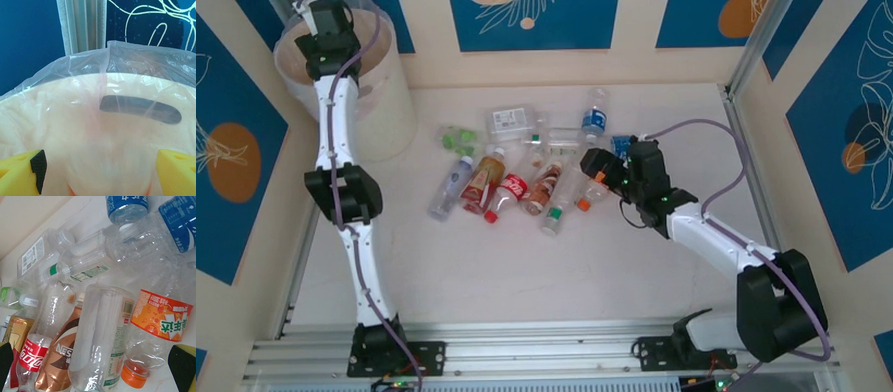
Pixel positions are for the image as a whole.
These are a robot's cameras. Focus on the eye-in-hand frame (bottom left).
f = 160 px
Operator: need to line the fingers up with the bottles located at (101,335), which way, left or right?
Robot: Easy: right.
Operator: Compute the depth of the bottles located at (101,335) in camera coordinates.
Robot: Around 7.7 inches.
